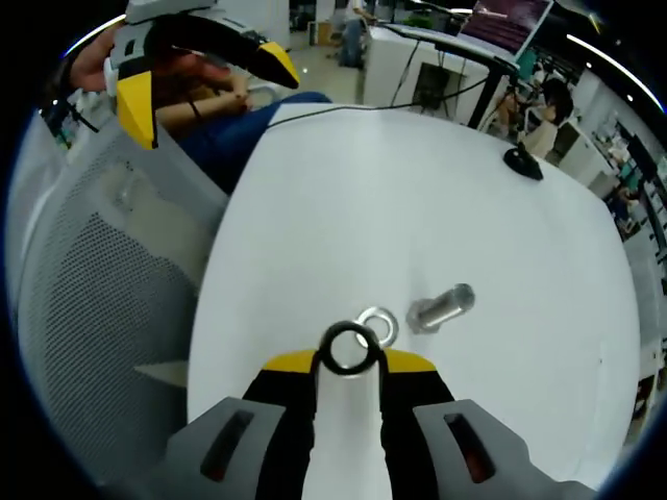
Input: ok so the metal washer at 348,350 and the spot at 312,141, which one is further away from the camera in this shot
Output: The farther one is the spot at 312,141.
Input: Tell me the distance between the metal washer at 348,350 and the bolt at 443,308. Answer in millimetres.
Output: Best guess: 80 millimetres.
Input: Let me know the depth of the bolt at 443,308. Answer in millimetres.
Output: It's 129 millimetres away.
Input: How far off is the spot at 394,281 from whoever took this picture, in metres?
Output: Roughly 0.191 metres.
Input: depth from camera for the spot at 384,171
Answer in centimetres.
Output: It's roughly 25.4 centimetres from the lens.
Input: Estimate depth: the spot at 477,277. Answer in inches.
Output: About 7.7 inches.
